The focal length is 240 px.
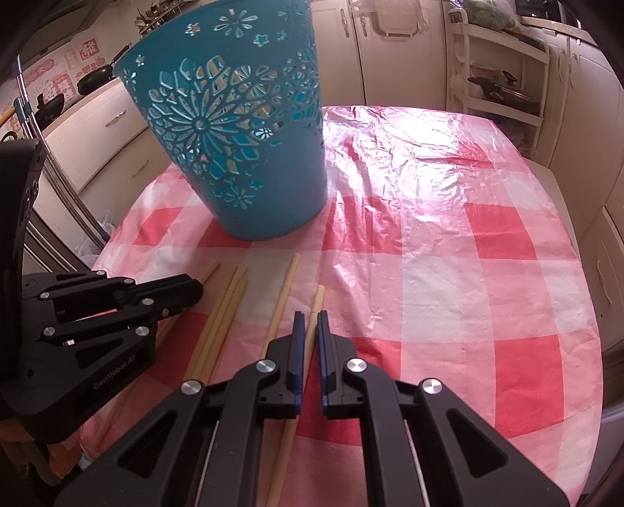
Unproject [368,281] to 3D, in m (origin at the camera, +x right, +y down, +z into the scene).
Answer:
(0.034, 0.012, 0.140)

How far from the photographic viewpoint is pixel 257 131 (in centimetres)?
10.9

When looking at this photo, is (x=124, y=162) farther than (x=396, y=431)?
Yes

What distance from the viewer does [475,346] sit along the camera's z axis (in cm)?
10.1

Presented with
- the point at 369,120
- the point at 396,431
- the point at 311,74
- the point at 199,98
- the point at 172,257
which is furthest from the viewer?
the point at 369,120

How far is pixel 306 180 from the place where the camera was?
155mm

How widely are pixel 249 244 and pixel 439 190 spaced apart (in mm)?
161

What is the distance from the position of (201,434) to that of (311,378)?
0.07 m

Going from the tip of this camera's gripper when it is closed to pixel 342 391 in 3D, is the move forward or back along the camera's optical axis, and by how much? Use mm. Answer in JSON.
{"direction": "back", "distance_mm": 59}

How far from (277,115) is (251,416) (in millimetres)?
130

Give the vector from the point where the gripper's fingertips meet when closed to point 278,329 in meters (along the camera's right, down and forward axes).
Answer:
(-0.020, 0.003, 0.004)

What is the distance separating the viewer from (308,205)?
170 mm

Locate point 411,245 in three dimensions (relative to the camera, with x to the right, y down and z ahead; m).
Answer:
(0.066, -0.011, 0.149)

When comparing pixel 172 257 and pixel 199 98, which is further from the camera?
pixel 172 257

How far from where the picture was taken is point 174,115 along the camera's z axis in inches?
3.56

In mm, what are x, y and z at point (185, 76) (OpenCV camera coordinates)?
(-57, -84, 73)

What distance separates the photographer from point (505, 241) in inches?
5.19

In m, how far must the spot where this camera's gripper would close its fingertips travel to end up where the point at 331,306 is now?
0.02

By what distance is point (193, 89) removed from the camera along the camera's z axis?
7.9cm

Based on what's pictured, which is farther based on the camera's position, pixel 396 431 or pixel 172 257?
pixel 172 257

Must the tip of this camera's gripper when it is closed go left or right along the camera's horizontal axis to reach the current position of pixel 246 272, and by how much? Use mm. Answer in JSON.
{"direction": "left", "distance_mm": 47}

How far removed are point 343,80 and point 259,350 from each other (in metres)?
1.11

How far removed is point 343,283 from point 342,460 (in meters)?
0.10

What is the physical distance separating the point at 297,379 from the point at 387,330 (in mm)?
62

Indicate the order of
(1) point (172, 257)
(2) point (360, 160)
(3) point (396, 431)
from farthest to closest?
(2) point (360, 160)
(1) point (172, 257)
(3) point (396, 431)

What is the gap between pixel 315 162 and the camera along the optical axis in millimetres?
152

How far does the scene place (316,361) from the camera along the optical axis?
0.12 m
